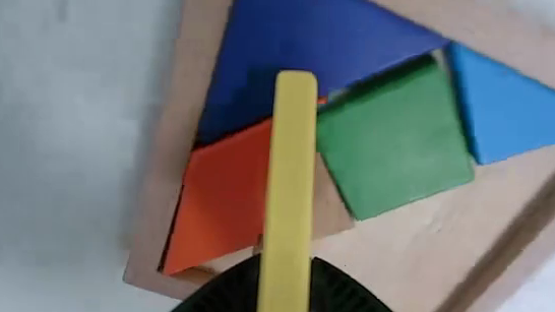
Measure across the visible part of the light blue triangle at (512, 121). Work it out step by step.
True span ≈ 2.2 cm
Opposite edges: (493, 161), (533, 80)
Apparent span = sqrt((533 - 493)^2 + (161 - 80)^2) = 90 px
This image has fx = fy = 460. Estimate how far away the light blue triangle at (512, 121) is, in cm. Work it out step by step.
Depth = focal length * true span / apparent span = 460 * 2.2 / 90 = 11.2 cm
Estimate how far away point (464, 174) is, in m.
0.123
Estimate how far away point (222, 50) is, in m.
0.106
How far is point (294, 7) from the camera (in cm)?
10.2
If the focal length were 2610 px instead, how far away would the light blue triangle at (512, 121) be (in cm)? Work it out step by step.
Depth = focal length * true span / apparent span = 2610 * 2.2 / 90 = 63.8 cm
